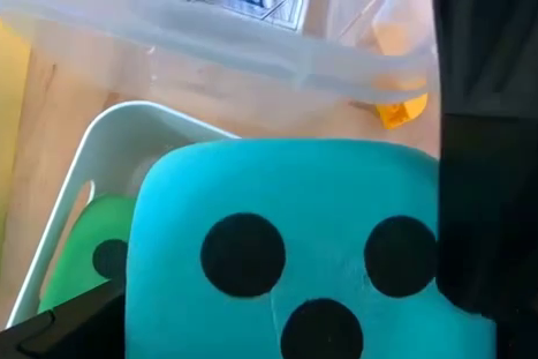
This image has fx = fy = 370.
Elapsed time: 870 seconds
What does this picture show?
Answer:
A close view of a big teal die with dark spots, with a green spotted object in a pale bin beside it and a clear plastic container behind.
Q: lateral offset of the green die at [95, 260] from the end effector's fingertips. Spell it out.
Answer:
left by eight centimetres
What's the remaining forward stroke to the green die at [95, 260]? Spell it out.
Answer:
four centimetres
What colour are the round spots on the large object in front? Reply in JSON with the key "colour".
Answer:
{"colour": "black"}
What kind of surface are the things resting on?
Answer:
They are on a light brown, wood-like surface.
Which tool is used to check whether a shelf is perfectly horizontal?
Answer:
A spirit level
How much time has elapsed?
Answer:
870 seconds
